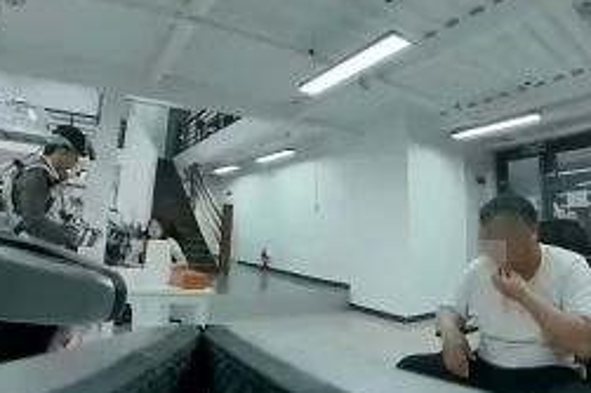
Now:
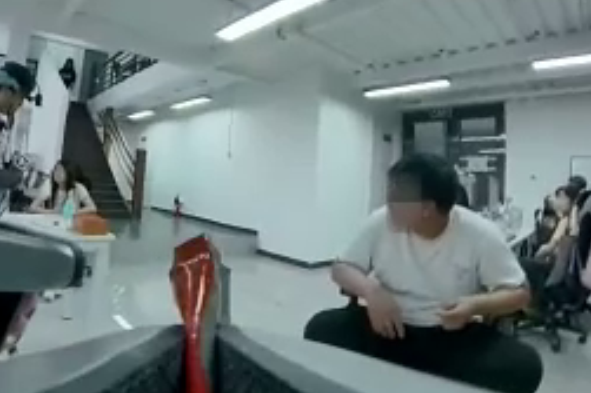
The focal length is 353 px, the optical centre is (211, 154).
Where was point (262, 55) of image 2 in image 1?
[346, 105]
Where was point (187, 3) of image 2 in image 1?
[269, 62]
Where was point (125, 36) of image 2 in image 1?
[211, 96]
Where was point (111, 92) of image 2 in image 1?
[197, 149]
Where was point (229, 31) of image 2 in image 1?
[312, 85]
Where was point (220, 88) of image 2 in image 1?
[304, 140]
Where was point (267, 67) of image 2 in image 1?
[351, 116]
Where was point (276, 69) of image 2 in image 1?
[360, 118]
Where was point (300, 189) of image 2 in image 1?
[392, 239]
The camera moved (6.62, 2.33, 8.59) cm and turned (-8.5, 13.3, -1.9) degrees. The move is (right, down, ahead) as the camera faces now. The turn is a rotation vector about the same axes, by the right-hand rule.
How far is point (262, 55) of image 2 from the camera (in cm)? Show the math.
In image 1: (346, 105)
Lens distortion: small
Corrected for the turn = (346, 105) rotated by (8.5, -13.3, 1.9) degrees = (263, 58)
Shift in y = 58 - 55 = 3 px, too small to triangulate
Depth by eye ~ 463.4 cm
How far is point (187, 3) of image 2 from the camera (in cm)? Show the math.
In image 1: (269, 62)
Lens distortion: too large to triangulate
Depth by eye ~ 343.0 cm
